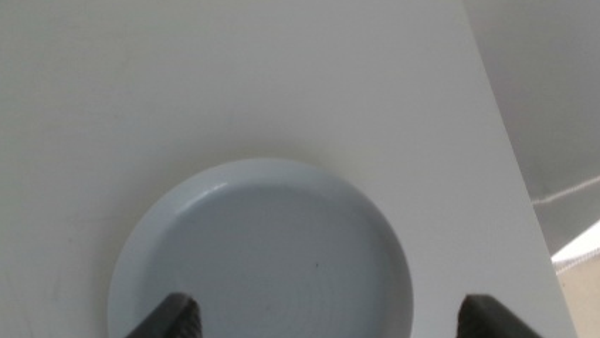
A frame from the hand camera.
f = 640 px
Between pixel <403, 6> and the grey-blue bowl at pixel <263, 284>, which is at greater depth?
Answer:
Pixel <403, 6>.
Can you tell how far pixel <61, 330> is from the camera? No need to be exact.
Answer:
412 millimetres.
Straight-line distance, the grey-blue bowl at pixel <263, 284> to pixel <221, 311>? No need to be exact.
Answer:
31 millimetres.
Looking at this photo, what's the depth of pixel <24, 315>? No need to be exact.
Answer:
415 millimetres.
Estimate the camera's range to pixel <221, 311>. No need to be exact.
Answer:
405 millimetres.
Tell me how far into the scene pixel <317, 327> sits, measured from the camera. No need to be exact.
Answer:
398 millimetres.
